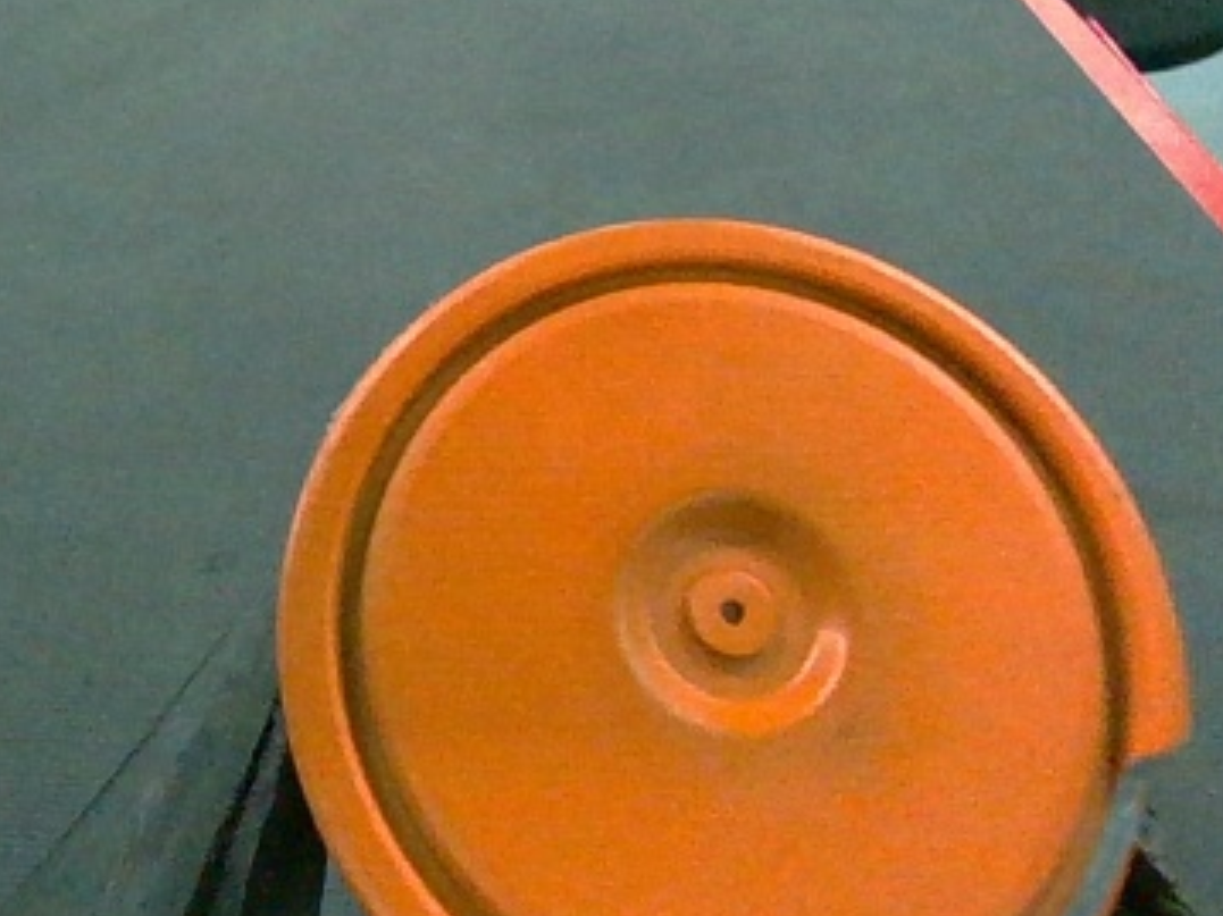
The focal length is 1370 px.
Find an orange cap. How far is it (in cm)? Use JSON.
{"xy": [734, 655], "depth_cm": 6.9}
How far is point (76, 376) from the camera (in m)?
0.494
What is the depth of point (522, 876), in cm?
6.7
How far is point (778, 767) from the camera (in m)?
0.068
